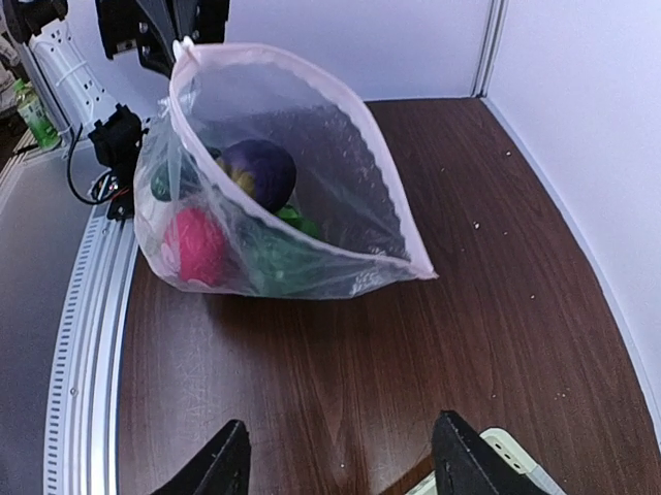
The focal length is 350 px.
**Question:** Given 0.1 m, is the spot at (53, 426) nearer the camera than that? Write 1 for yes and 0 for no.
**Answer:** 0

**Question:** Compute the depth of the spot at (135, 415) in camera coordinates. Give it in metres.
**Answer:** 0.348 m.

**Question:** Quick one: how much further out is the spot at (585, 276) than the spot at (183, 424), in metres?
**Answer:** 0.099 m.

**Question:** Depth of the spot at (390, 134) from the viewer, in metres?
**Answer:** 0.633 m.

